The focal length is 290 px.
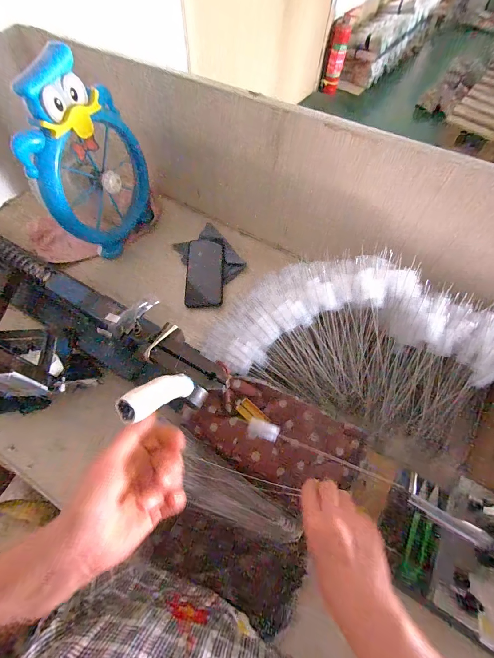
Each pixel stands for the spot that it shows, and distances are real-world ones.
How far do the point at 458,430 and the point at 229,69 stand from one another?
6.767 feet

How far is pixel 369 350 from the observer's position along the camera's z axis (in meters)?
0.449

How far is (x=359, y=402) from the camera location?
468 millimetres

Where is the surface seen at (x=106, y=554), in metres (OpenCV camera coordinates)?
(-0.110, 0.177, 0.227)

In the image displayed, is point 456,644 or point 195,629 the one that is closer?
point 195,629

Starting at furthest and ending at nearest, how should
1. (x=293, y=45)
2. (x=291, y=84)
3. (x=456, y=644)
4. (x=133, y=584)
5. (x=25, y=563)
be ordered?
(x=291, y=84) → (x=293, y=45) → (x=456, y=644) → (x=133, y=584) → (x=25, y=563)

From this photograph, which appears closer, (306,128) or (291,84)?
(306,128)

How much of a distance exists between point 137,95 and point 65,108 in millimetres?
176

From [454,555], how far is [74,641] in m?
0.388

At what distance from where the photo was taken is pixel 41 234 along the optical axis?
64.7 centimetres

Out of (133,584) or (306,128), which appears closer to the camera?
(133,584)

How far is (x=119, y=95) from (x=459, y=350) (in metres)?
0.749

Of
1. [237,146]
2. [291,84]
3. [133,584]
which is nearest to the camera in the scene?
[133,584]

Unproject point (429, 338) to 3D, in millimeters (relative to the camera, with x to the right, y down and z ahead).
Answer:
(266, 14, 421)

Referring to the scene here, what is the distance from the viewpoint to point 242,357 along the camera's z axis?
1.433 ft

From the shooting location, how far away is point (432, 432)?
44.6 cm

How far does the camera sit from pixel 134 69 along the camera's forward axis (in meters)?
0.523

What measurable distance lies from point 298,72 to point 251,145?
7.345ft

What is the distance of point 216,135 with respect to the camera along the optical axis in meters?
0.548

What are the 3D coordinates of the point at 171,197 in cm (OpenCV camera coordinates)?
(-17.4, -30.5, 66.9)

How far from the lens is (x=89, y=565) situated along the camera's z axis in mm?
221

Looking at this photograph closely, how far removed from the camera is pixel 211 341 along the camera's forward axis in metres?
0.491

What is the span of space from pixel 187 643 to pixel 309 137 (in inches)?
23.92
